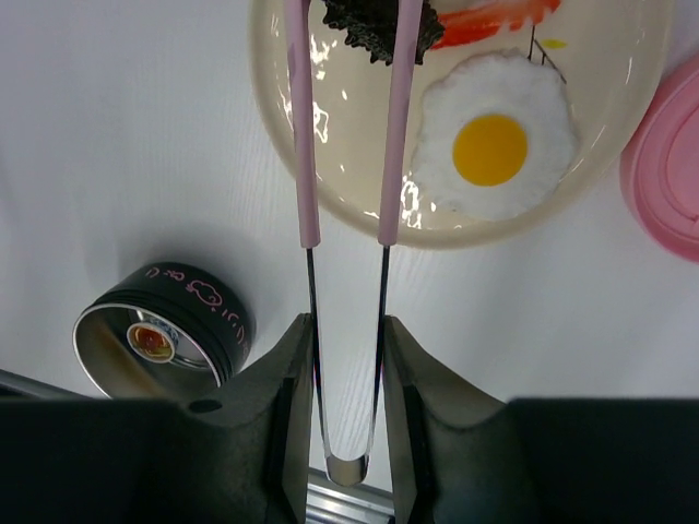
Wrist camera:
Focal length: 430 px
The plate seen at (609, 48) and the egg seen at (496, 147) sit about 69 millimetres from each other.
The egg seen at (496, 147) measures 84 millimetres across.
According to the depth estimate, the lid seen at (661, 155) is 229 millimetres from the camera.
